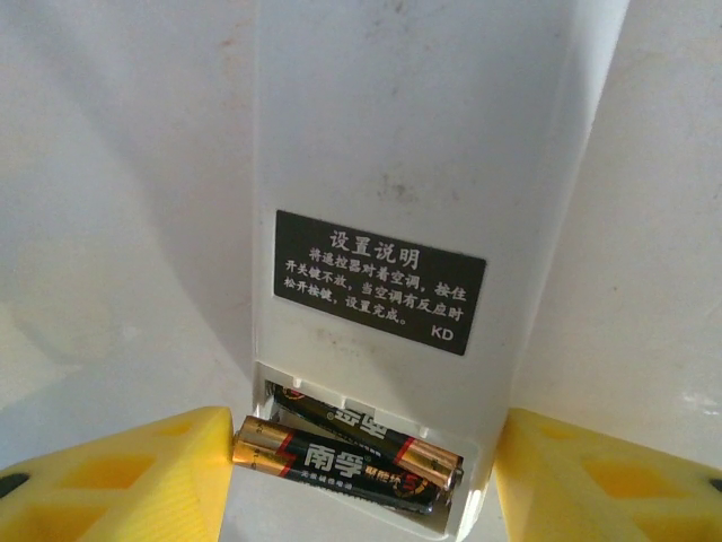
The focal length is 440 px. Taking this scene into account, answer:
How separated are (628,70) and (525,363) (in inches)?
2.15

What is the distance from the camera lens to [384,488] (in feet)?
0.28

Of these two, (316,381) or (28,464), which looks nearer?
(28,464)

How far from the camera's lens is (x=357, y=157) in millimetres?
70

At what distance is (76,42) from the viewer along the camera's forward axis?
0.11 metres

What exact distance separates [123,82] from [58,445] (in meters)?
0.14

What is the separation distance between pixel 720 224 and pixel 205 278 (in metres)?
0.11

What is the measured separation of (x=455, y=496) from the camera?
0.08 metres

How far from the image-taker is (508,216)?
2.50 inches

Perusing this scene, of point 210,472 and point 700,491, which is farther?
point 210,472

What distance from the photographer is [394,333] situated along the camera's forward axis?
7.6 cm

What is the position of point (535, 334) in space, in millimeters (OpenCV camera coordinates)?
(35, 12, 87)

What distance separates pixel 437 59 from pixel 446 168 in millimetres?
15

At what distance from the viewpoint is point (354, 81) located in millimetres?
67

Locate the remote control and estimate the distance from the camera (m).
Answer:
[417,147], 0.066 m

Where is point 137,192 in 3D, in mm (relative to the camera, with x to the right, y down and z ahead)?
(-57, -20, 114)

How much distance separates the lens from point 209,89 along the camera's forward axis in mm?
98
